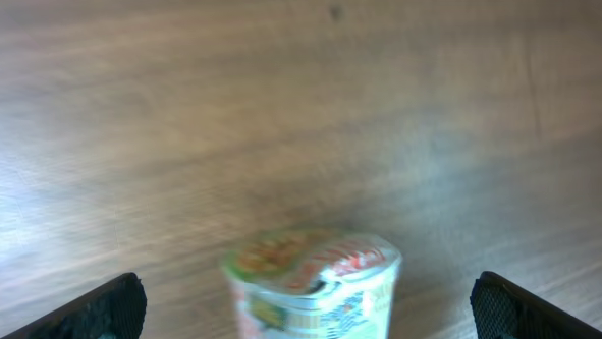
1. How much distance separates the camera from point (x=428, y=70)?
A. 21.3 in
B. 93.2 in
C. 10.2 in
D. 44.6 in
C.
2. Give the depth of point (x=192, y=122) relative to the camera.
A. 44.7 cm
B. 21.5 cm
B.
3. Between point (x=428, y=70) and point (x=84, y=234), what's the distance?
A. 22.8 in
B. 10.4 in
B.
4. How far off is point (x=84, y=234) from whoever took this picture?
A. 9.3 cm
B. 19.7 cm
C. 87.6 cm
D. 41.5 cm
B.
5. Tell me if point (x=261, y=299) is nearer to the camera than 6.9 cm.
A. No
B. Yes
A.
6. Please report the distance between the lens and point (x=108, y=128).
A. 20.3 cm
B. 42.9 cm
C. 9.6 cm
A.
